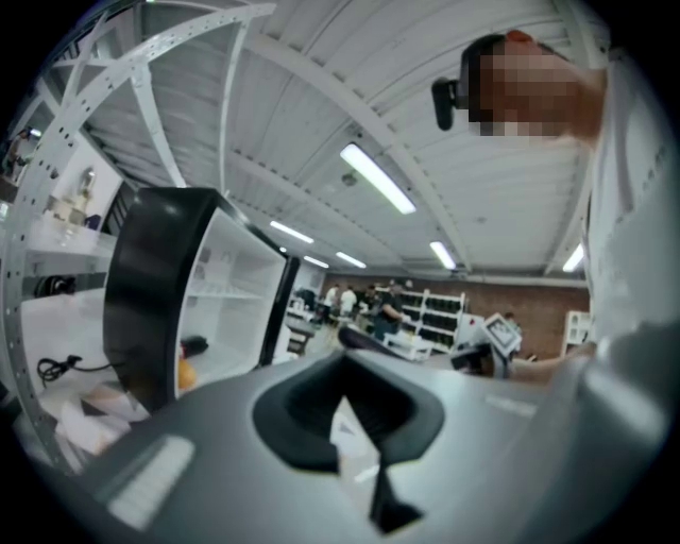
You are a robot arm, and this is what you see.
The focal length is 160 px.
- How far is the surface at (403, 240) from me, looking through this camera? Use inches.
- 145.3 in
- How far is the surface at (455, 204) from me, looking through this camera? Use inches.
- 79.4 in
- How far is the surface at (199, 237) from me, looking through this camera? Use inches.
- 7.9 in
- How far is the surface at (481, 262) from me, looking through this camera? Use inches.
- 133.3 in
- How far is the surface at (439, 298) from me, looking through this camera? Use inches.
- 147.7 in
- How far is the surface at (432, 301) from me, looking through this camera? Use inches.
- 151.8 in
